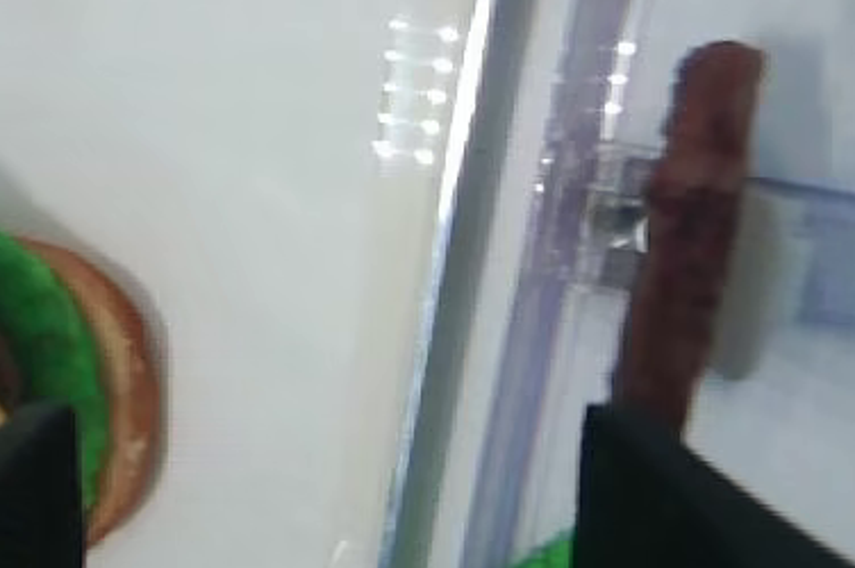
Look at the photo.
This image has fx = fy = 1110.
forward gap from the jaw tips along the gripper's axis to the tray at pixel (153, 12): 8.3 inches
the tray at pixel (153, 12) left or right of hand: left
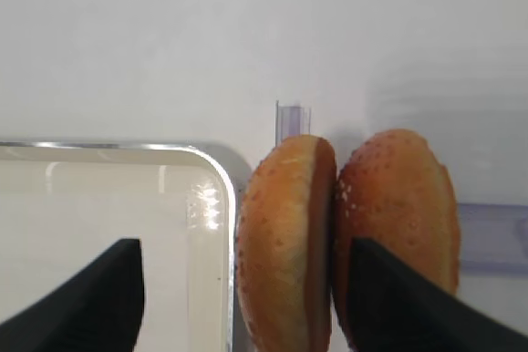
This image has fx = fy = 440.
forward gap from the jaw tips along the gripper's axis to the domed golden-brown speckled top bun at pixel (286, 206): 0.7 inches
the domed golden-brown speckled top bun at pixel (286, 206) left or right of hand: right
